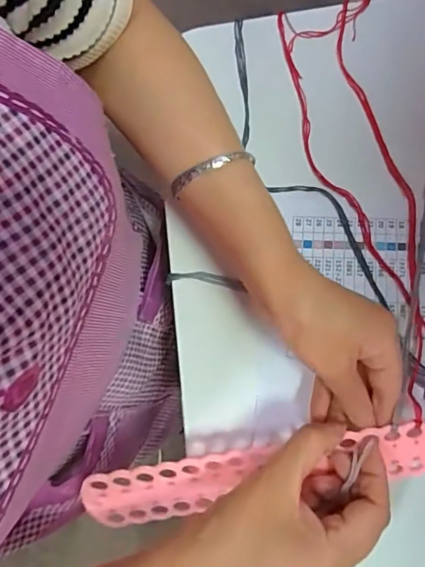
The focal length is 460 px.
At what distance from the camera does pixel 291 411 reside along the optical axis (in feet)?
1.255

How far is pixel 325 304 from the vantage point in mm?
303

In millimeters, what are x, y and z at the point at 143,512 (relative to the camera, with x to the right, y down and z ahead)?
(-38, 156, 400)

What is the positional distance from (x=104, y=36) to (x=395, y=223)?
26.1 cm

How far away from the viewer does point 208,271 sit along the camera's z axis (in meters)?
0.406

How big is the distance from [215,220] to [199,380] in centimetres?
15.1

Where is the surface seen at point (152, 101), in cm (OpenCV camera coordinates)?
(-3.8, -12.8, 31.8)

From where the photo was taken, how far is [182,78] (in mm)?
317

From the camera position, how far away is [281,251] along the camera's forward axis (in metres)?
0.301

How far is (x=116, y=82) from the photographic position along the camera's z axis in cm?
31.4

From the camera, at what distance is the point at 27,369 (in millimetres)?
218

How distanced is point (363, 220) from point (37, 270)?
25.9cm

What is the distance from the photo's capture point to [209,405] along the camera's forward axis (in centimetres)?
40.4

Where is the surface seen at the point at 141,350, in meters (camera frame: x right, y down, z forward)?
(-0.052, 0.050, 0.461)

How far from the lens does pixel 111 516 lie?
0.401 metres
